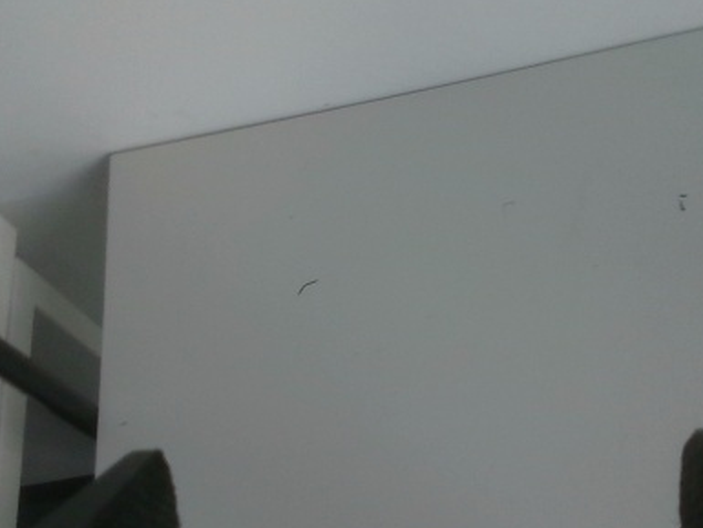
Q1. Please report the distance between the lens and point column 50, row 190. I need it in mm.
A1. About 690 mm.

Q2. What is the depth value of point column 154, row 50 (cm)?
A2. About 58 cm.

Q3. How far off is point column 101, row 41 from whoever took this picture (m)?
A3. About 0.57 m.

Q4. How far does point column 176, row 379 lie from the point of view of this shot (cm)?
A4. About 55 cm.

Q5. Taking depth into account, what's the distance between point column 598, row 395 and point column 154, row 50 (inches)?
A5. About 15 in.

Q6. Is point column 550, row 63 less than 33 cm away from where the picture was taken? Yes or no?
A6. No.

